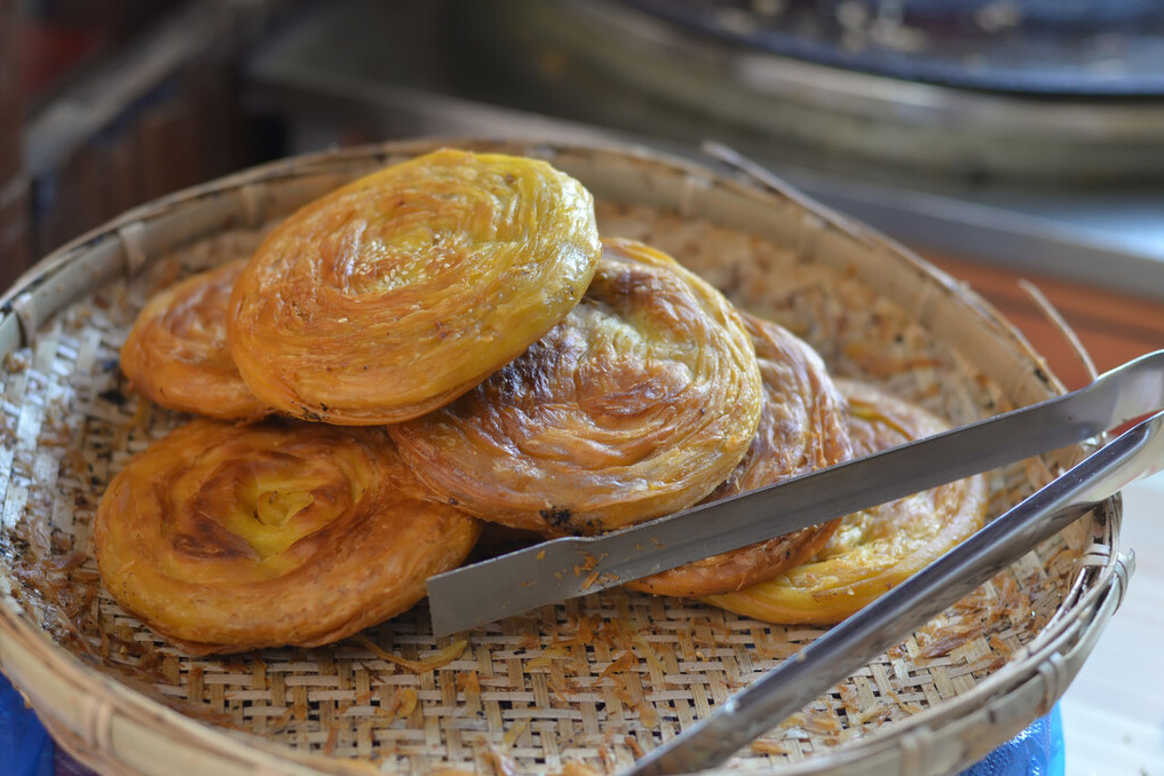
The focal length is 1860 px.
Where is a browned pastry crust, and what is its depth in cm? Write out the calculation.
Position in the image: (271, 536)
Endpoints: (93, 540), (477, 527)
Size in the image = sqrt((477 - 93)^2 + (540 - 527)^2) = 384 px
Actual size: about 11.1 cm
Depth = focal length * actual size / size in the image = 1860 * 11.1 / 384 = 53.8 cm
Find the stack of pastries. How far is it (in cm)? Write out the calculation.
Position in the image: (472, 417)
Endpoints: (135, 389), (932, 417)
Size in the image = sqrt((932 - 135)^2 + (417 - 389)^2) = 797 px
Actual size: about 23.4 cm
Depth = focal length * actual size / size in the image = 1860 * 23.4 / 797 = 54.6 cm
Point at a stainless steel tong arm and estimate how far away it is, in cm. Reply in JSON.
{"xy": [812, 497], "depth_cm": 54.1}
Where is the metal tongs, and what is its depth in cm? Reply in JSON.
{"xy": [855, 490], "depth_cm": 54.5}
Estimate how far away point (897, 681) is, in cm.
54.1
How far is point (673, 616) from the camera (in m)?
0.567
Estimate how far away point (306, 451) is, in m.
0.562
